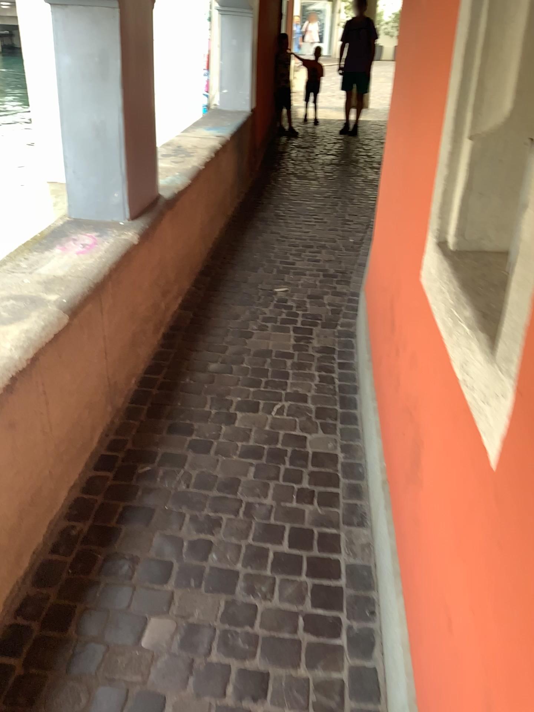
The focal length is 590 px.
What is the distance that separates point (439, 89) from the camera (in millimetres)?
1518

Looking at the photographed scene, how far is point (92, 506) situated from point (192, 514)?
13.0 inches

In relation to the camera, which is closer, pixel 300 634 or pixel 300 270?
pixel 300 634

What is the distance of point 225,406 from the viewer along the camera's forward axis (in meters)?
2.47

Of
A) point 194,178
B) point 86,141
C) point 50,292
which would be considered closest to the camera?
point 50,292

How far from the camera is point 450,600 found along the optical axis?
40.2 inches

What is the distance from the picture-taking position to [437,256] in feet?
4.81

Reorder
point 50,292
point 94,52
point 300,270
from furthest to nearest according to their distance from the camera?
point 300,270
point 94,52
point 50,292

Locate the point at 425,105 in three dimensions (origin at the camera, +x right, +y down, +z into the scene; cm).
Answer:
(46, -70, 172)

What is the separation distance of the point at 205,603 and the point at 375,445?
0.76 meters

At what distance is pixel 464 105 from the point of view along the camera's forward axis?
4.37 ft

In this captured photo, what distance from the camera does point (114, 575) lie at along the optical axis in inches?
67.5

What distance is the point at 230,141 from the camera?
4.59 m

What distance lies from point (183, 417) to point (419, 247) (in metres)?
1.17

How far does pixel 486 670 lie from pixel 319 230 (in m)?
4.01

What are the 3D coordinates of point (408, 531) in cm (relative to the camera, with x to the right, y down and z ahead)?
(34, 44, 142)

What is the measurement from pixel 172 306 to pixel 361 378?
1.08 metres

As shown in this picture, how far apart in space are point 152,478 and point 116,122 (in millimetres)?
1440

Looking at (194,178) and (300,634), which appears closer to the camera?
(300,634)

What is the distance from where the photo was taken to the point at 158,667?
149cm

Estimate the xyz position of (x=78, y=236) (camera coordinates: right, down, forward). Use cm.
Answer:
(-77, -46, 243)

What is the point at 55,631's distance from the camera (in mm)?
1557

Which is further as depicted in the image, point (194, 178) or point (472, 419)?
point (194, 178)
